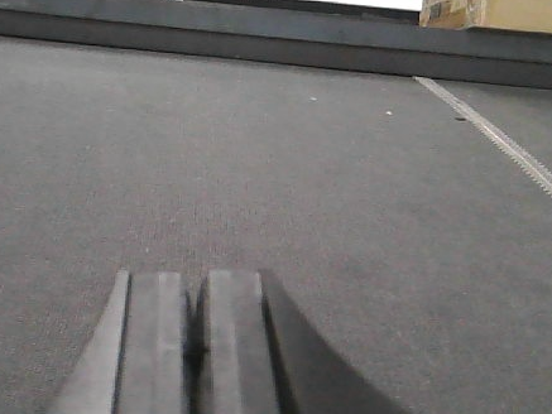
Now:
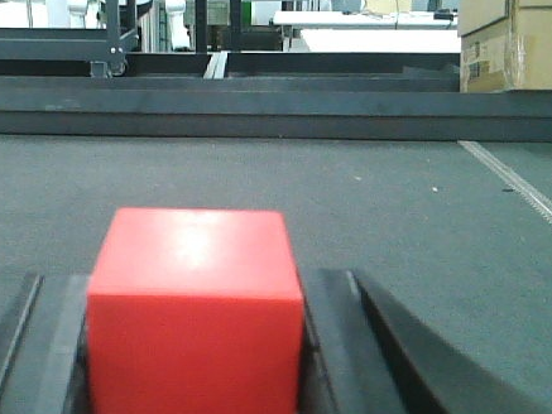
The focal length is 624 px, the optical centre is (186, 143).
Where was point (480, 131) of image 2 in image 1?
[436, 68]
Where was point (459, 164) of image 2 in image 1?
[413, 95]
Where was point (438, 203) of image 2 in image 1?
[392, 125]
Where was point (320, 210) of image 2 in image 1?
[273, 121]
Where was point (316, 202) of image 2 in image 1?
[270, 115]
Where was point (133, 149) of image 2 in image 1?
[82, 55]
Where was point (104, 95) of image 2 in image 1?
out of view
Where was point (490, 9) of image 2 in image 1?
out of view
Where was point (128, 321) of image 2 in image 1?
out of view
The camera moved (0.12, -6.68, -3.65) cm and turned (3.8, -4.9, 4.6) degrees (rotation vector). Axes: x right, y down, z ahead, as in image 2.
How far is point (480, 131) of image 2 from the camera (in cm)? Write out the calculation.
Same point in image 1: (436, 68)
Lens distortion: small
With the camera's turn undone = (436, 68) rotated by (-3.8, 4.9, -4.6) degrees = (493, 85)
Shift in y = 85 - 131 = -46 px
Pixels from centre = 85 - 143 = -58 px
Depth = (focal length · move down - pixels from centre · move ahead) / shift = (624 · (-6.68) - (-58) · (-3.65)) / (-46) = (-4168.32 - 211.7) / (-46) = -4380.02 / (-46) = 95.2 cm
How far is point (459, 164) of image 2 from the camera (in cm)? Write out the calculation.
Same point in image 1: (413, 95)
Lens distortion: small
With the camera's turn undone = (413, 95) rotated by (-3.8, 4.9, -4.6) degrees = (471, 115)
Shift in y = 115 - 164 = -49 px
Pixels from centre = 115 - 143 = -28 px
Depth = (focal length · move down - pixels from centre · move ahead) / shift = (624 · (-6.68) - (-28) · (-3.65)) / (-49) = (-4168.32 - 102.2) / (-49) = -4270.52 / (-49) = 87.2 cm
